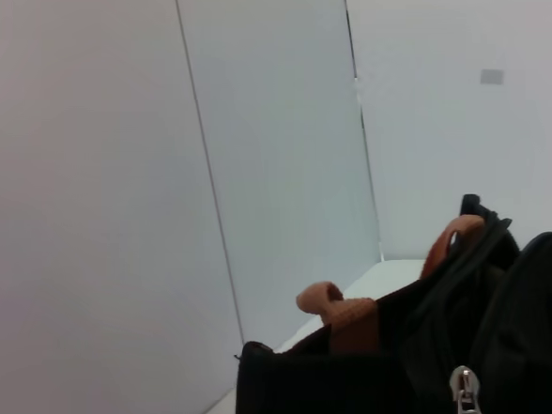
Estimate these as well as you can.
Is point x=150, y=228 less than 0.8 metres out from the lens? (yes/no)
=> yes
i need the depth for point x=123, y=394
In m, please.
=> 0.483 metres
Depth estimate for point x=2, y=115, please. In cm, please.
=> 40.1 centimetres
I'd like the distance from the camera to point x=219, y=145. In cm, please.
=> 60.5 centimetres
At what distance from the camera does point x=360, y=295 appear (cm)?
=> 82.2 centimetres
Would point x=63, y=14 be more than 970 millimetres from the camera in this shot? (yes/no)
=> no
